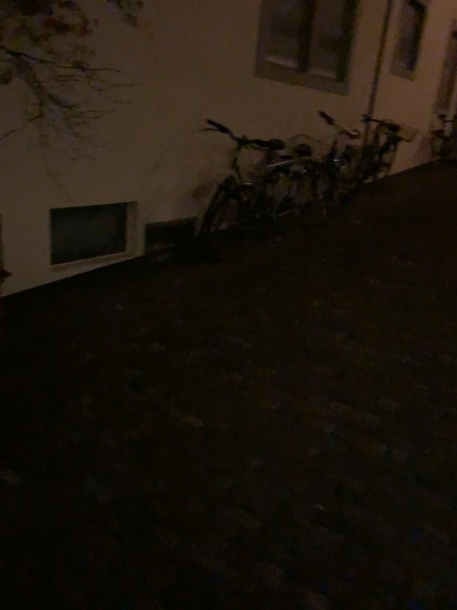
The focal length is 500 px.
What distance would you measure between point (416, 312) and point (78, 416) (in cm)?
233

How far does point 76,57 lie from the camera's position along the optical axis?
9.45 feet

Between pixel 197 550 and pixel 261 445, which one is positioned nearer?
pixel 197 550

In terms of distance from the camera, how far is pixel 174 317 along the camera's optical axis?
330cm

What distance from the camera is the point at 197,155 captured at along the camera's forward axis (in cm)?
431

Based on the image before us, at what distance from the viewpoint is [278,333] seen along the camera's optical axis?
3119 millimetres

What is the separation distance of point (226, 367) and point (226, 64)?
9.30ft

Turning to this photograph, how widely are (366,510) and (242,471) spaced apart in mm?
478

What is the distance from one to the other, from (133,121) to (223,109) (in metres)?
1.06

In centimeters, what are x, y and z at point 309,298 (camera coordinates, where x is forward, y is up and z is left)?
(366, 0, -59)

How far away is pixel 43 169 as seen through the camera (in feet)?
10.3

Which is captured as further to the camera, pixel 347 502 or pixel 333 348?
pixel 333 348

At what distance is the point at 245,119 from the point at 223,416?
3.15m

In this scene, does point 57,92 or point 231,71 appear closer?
point 57,92

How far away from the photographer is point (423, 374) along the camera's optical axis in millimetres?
2715

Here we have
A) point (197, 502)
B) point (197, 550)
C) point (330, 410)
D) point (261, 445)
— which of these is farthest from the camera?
point (330, 410)

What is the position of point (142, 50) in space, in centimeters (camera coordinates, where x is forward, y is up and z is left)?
(343, 169, 58)

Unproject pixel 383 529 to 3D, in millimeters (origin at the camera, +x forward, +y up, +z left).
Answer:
(1729, -789, -533)

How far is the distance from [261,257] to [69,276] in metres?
1.70

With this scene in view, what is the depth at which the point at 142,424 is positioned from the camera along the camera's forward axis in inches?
89.2

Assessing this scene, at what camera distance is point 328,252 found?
4688 millimetres

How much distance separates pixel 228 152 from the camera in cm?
459

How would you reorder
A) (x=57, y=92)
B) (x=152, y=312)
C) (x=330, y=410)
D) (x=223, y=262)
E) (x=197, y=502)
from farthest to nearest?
1. (x=223, y=262)
2. (x=152, y=312)
3. (x=57, y=92)
4. (x=330, y=410)
5. (x=197, y=502)
